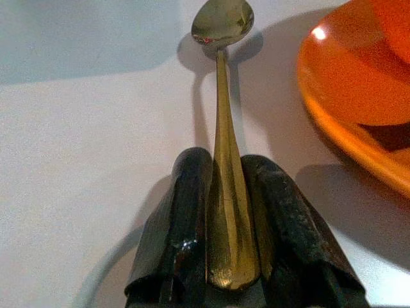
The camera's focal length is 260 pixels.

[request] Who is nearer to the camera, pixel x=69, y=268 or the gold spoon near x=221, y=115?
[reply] pixel x=69, y=268
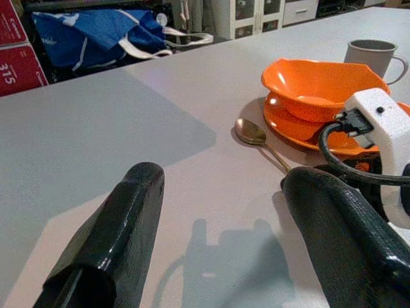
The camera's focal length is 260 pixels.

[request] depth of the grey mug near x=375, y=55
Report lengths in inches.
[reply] 18 in
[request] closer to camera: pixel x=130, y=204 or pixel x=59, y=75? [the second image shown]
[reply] pixel x=130, y=204
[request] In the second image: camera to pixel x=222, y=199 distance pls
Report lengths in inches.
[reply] 12 in
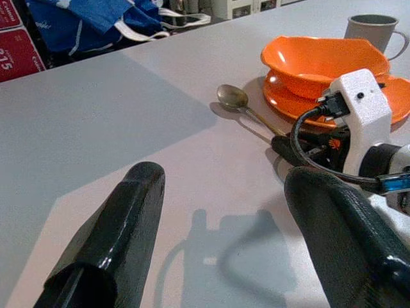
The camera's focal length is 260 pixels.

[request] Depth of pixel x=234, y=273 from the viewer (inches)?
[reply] 8 in
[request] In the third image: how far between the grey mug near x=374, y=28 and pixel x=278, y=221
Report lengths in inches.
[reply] 16 in
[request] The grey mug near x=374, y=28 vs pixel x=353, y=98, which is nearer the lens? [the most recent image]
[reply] pixel x=353, y=98
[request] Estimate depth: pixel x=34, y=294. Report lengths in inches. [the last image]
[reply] 8 in
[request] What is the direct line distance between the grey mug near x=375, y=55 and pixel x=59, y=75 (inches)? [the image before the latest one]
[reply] 30 in
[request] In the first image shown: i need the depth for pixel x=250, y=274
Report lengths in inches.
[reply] 3 in
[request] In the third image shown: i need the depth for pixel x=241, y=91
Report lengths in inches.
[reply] 16 in
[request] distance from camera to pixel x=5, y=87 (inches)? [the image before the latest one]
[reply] 23 in
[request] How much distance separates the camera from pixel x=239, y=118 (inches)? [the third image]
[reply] 16 in
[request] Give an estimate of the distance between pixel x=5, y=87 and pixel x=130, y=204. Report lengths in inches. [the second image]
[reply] 27 in
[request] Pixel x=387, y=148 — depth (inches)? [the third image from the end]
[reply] 4 in
